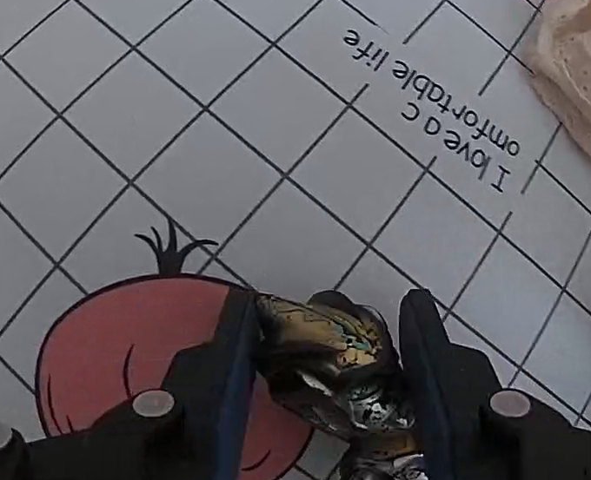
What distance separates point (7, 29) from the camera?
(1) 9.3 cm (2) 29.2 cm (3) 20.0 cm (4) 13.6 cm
(4)
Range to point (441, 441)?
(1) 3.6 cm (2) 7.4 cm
(2)
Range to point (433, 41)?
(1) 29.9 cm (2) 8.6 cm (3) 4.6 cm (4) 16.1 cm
(4)
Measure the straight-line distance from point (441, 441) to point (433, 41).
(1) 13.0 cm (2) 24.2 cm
(1)
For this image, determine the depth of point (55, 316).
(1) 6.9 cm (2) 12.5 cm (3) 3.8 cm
(2)
